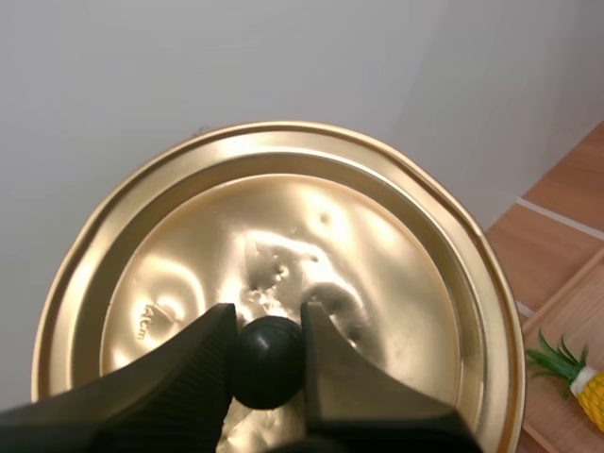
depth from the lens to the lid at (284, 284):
0.141 metres
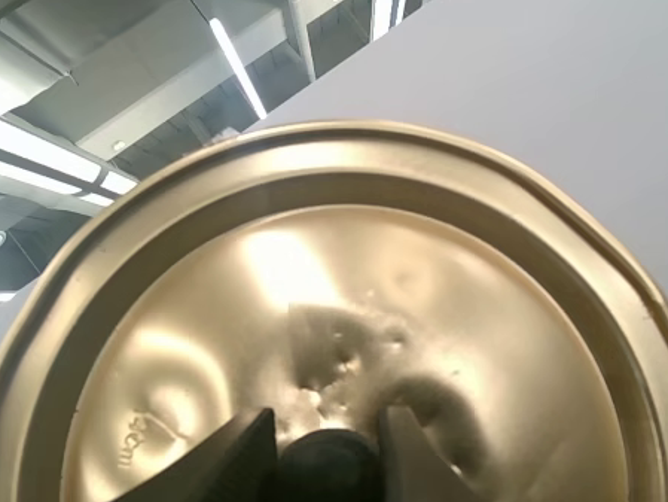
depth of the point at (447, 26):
0.385 metres
